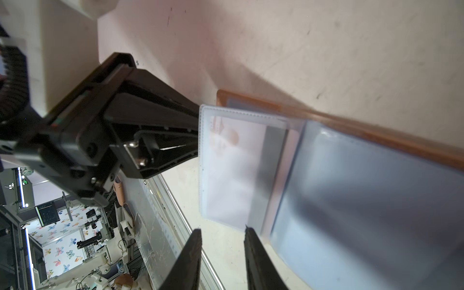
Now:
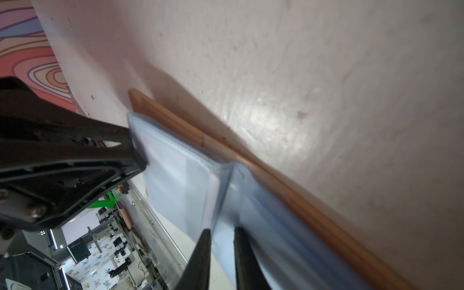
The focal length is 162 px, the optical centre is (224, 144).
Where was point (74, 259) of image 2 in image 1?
[41, 222]
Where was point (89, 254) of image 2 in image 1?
[58, 219]
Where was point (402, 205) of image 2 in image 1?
out of view
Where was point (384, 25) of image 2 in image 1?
out of view
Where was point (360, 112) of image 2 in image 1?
out of view
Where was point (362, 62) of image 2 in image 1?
out of view
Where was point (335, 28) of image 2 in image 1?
out of view
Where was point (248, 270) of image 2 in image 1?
on the gripper
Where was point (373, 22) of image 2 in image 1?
out of view
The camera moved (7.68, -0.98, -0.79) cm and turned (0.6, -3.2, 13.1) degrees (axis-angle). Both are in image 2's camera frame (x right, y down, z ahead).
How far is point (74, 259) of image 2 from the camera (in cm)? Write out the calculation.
Match in image 1: (41, 222)
Lens distortion: small, but non-square pixels can throw off triangulation
Depth by eye ≈ 252.0 cm
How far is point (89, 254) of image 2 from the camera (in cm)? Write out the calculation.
Match in image 1: (58, 219)
Lens distortion: small, but non-square pixels can throw off triangulation
Depth by eye ≈ 261.9 cm
